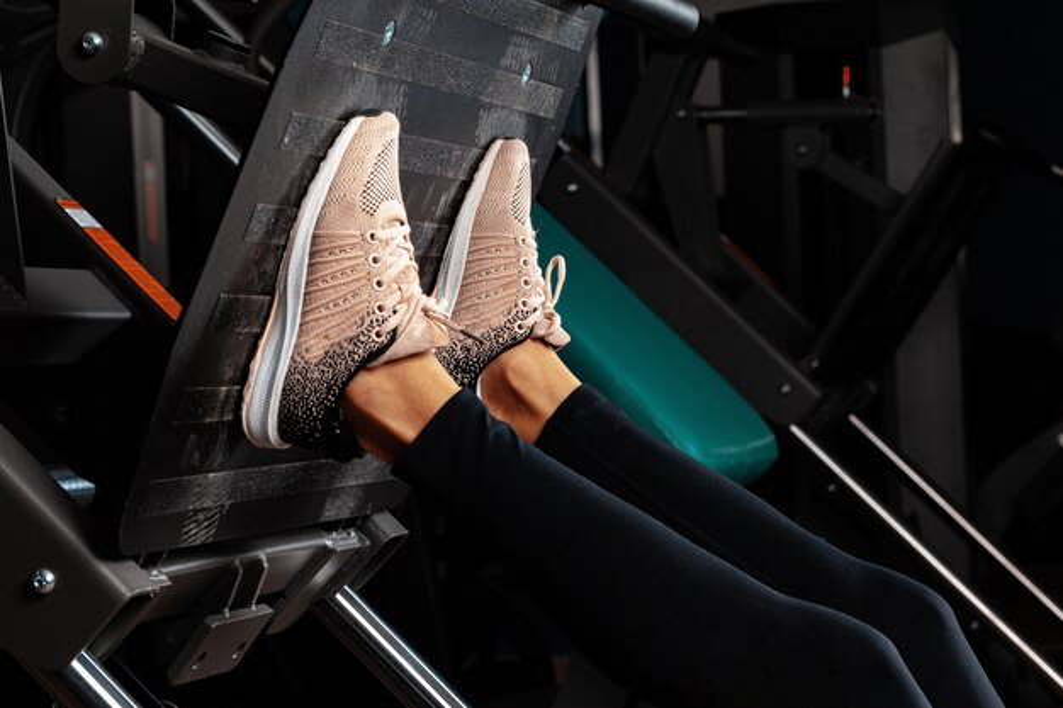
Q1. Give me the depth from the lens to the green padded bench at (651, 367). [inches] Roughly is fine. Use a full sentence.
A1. From the viewpoint of this photo, the green padded bench at (651, 367) is 107 inches away.

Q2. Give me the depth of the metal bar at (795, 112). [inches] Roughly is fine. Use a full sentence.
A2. From the viewpoint of this photo, the metal bar at (795, 112) is 121 inches away.

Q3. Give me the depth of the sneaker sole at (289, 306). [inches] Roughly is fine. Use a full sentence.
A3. From the viewpoint of this photo, the sneaker sole at (289, 306) is 63 inches away.

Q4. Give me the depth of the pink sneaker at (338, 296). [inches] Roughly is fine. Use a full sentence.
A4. From the viewpoint of this photo, the pink sneaker at (338, 296) is 64 inches away.

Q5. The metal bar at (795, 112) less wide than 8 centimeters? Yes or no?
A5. yes

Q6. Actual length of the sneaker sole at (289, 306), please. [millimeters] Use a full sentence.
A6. Tip to tip, the sneaker sole at (289, 306) measures about 245 millimeters.

